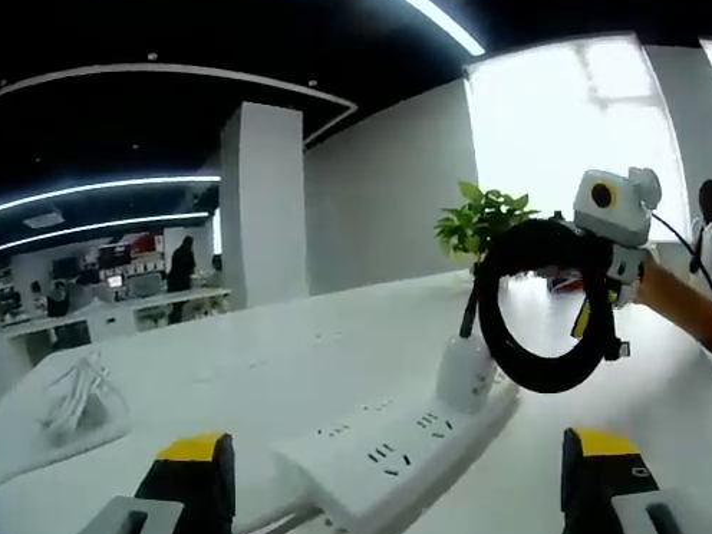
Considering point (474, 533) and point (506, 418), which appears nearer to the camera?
point (474, 533)

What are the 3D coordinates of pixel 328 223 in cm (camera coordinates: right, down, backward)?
(-35.3, -54.7, -377.8)

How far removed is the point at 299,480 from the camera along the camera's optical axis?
149 millimetres

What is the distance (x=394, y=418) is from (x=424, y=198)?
2.712 m

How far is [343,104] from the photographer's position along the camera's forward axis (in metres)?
3.009

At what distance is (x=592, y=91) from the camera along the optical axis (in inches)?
59.06

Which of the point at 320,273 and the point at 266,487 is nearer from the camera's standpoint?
the point at 266,487

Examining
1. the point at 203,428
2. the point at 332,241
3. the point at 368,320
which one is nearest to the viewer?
the point at 203,428

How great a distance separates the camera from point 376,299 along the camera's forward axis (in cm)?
99.0

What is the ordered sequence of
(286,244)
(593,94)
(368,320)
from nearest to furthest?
(368,320) < (593,94) < (286,244)

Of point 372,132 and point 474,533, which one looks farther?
point 372,132

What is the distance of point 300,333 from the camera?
602mm

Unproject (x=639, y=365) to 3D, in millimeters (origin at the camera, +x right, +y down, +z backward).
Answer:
(331, 108, -227)

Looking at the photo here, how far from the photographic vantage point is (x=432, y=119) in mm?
2574

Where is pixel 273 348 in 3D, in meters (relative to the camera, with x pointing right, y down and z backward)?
(-0.147, 0.138, -0.507)

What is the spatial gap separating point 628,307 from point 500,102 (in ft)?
7.483

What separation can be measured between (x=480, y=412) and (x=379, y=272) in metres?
3.027

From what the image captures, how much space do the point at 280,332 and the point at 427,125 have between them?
261.5cm

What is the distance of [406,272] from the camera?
116.43 inches

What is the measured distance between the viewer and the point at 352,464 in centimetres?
14.6

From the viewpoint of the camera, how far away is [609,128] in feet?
4.822

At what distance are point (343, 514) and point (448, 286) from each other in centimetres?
108.7

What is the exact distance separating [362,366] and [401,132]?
2.912 m
